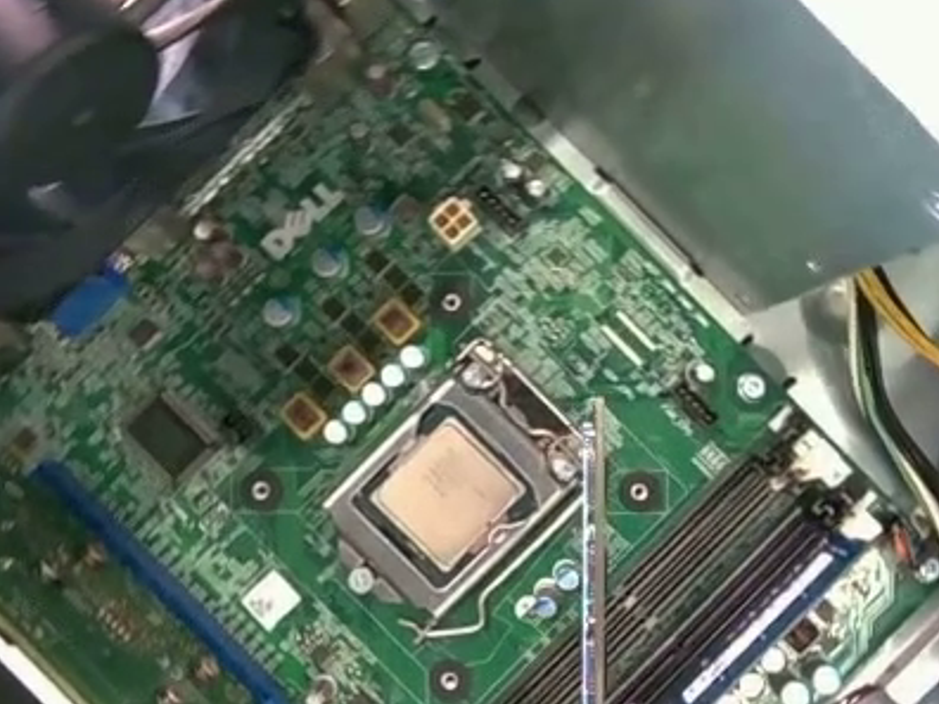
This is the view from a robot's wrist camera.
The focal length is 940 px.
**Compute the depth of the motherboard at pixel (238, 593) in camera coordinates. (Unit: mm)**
I'd say 263 millimeters.

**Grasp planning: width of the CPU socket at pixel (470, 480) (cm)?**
6.6 centimeters

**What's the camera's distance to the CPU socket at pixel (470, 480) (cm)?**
25.9 centimeters from the camera.

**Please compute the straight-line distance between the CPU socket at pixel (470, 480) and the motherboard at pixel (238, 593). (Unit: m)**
I'd say 0.073 meters.

